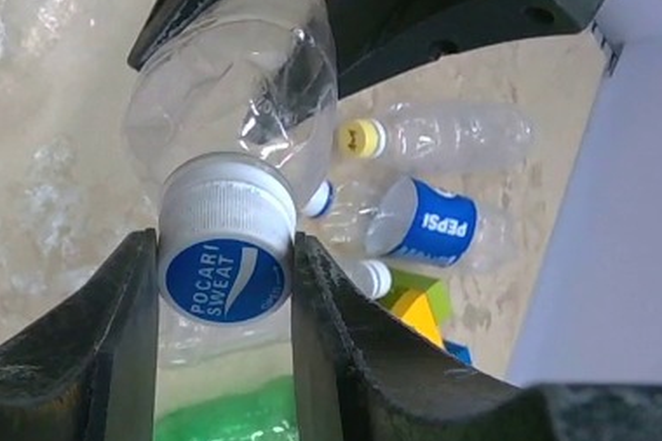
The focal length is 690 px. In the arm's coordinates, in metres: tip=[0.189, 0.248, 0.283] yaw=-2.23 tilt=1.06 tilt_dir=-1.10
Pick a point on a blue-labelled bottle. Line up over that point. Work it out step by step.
Blue-labelled bottle: at (229, 122)
Where the gripper would land: (226, 251)
Gap right in the image ≈ 0.006 m
Gap up in the image ≈ 0.028 m
Image right, in the arm's axes = (cos(yaw), sin(yaw)) = (cos(-2.23), sin(-2.23)) = (-0.612, -0.790)
Image up, in the arm's axes = (-sin(yaw), cos(yaw)) = (0.790, -0.612)
Move = gap right × image right + gap up × image up = 0.006 × (-0.612, -0.790) + 0.028 × (0.790, -0.612) = (0.018, -0.022) m
Goal = tip + move = (0.189, 0.248) + (0.018, -0.022) = (0.207, 0.226) m
Length of the move = √(0.018² + (-0.022)²) = 0.028 m
Lined up before moving (within 0.02 m)? 0.028 ≥ 0.02, so no
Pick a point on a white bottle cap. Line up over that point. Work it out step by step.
White bottle cap: at (229, 211)
Where the gripper would land: (226, 251)
Gap right in the image ≈ -0.007 m
Gap up in the image ≈ 0.009 m
Image right, in the arm's axes = (cos(yaw), sin(yaw)) = (cos(-2.23), sin(-2.23)) = (-0.612, -0.790)
Image up, in the arm's axes = (-sin(yaw), cos(yaw)) = (0.790, -0.612)
Move = gap right × image right + gap up × image up = -0.007 × (-0.612, -0.790) + 0.009 × (0.790, -0.612) = (0.011, 0.000) m
Goal = tip + move = (0.189, 0.248) + (0.011, 0.000) = (0.200, 0.248) m
Length of the move = √(0.011² + 0.000²) = 0.011 m
Lined up before moving (within 0.02 m)? 0.011 < 0.02, so yes
